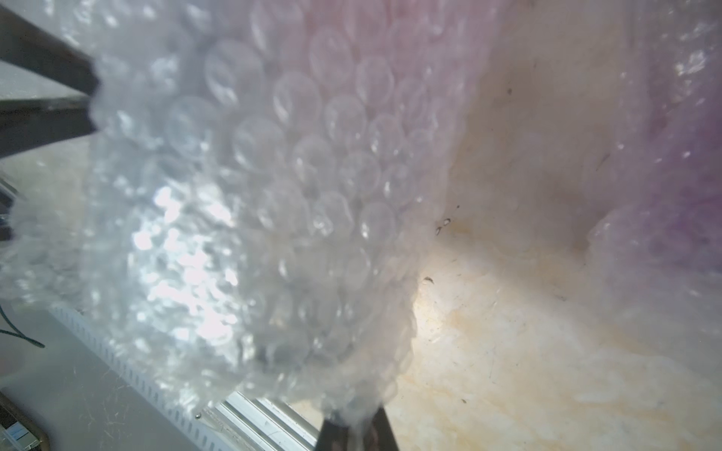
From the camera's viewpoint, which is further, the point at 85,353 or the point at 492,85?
the point at 85,353

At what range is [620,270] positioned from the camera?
128 mm

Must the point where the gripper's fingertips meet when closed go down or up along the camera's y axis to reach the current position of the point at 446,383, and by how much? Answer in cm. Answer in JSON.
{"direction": "down", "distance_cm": 4.4}

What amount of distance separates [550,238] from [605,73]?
0.239 feet

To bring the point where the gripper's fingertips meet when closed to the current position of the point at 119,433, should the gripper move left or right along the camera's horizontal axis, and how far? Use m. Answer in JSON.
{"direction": "left", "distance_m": 0.314}

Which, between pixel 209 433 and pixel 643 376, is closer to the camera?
pixel 643 376

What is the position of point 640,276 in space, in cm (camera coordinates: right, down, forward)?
(14.1, 1.9, 12.5)

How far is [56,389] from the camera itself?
36.7 cm

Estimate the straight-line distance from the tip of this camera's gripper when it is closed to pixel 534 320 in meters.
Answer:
0.114

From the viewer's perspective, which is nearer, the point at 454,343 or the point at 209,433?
the point at 454,343

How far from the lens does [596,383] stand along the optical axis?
5.62 inches

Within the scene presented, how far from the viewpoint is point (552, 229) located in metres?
0.134

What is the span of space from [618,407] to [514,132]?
15.5cm

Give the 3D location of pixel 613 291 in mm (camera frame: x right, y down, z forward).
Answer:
(133, 27, 130)

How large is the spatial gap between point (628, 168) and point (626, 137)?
0.044 feet

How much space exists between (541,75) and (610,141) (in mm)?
43

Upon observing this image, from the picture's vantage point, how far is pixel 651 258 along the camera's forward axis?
122mm

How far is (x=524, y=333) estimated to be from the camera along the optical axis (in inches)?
5.90

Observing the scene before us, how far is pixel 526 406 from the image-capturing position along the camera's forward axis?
0.159 meters

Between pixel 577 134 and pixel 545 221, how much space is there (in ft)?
0.134

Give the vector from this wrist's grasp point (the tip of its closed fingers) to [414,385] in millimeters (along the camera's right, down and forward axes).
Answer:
(41, 51, 87)

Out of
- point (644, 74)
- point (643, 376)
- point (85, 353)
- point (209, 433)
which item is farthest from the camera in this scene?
point (85, 353)

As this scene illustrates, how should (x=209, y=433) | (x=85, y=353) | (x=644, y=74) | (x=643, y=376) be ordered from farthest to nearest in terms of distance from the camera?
(x=85, y=353)
(x=209, y=433)
(x=643, y=376)
(x=644, y=74)

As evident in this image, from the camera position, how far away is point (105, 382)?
1.043 feet

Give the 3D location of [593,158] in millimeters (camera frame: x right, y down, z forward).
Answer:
(114, -34, 122)

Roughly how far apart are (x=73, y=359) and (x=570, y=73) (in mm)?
567

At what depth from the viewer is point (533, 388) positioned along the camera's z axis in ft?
0.508
